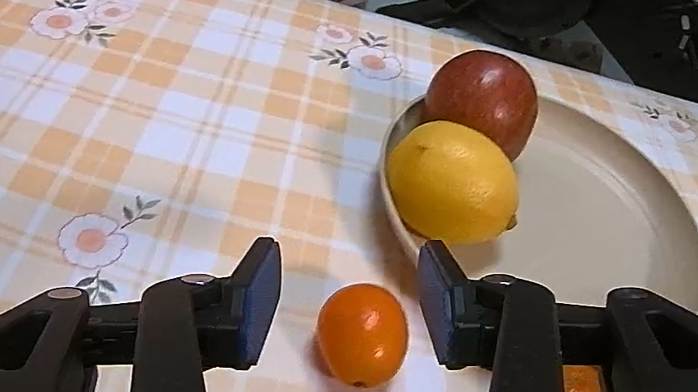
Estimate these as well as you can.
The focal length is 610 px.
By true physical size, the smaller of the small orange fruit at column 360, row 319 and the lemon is the small orange fruit.
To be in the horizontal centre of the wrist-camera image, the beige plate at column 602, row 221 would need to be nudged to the left.
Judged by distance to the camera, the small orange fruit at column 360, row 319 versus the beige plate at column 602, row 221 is closer.
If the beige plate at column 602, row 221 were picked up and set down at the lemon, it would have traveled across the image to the left.
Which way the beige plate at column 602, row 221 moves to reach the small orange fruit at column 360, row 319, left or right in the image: left.
